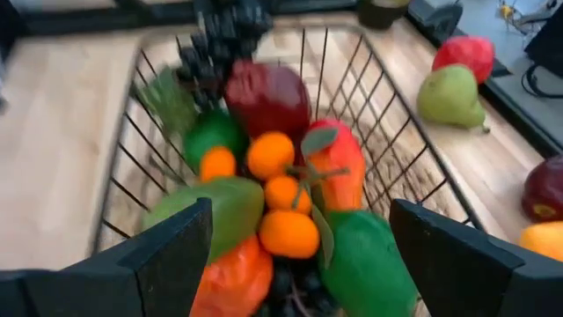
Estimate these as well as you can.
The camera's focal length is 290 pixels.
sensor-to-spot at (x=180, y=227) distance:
7.9 cm.
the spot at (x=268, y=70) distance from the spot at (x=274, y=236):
14.1 cm.
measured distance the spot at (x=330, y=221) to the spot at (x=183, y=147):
16.2 cm.
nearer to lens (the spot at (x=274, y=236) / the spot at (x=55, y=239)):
The spot at (x=274, y=236).
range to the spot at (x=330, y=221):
21.9 cm.
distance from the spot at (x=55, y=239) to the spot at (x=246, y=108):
23.5 cm.
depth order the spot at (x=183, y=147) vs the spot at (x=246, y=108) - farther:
The spot at (x=183, y=147).
